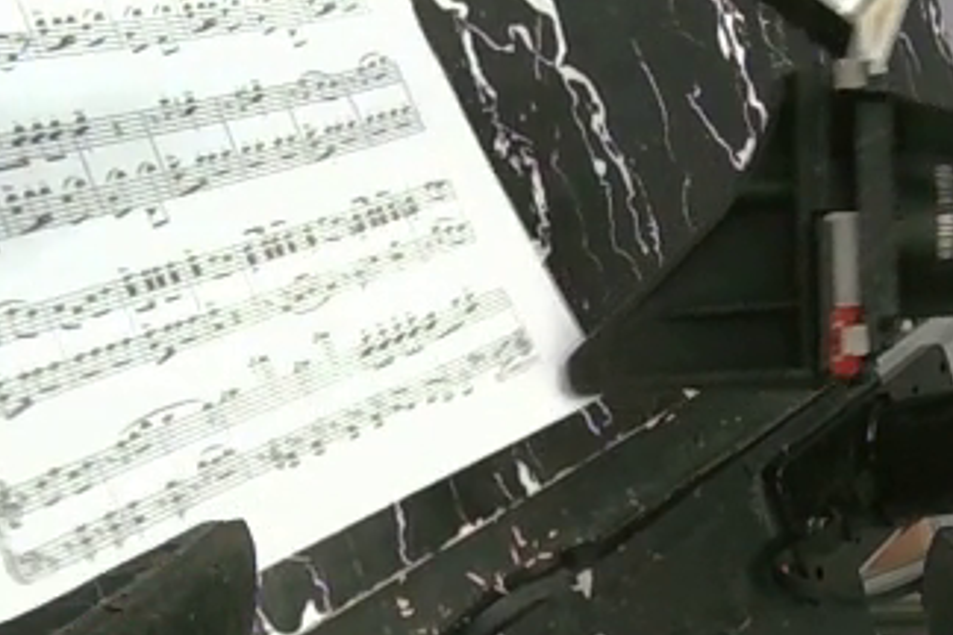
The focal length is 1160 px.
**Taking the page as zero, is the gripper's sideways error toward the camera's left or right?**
right

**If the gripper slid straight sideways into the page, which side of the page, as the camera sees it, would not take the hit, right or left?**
left

